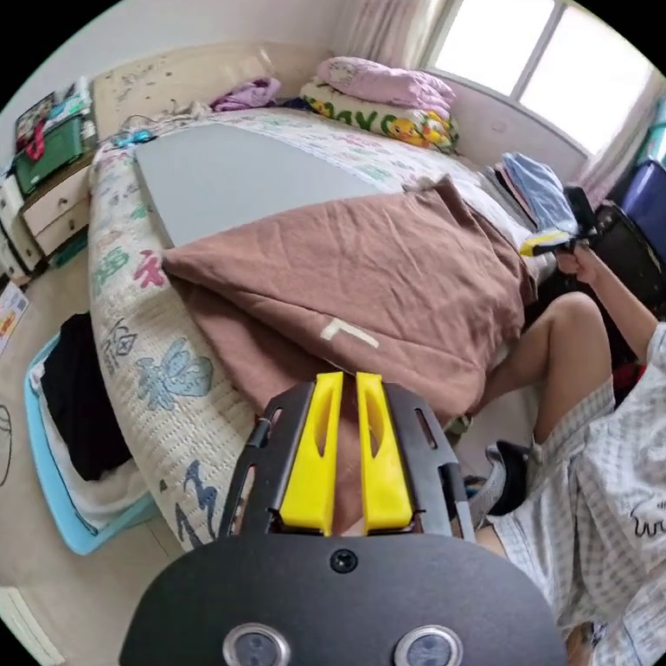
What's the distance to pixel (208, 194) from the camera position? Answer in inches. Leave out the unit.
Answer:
18.0
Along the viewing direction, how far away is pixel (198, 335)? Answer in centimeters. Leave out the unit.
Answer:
27.2
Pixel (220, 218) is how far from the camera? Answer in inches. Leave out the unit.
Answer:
16.0
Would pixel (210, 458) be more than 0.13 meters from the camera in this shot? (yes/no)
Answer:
yes
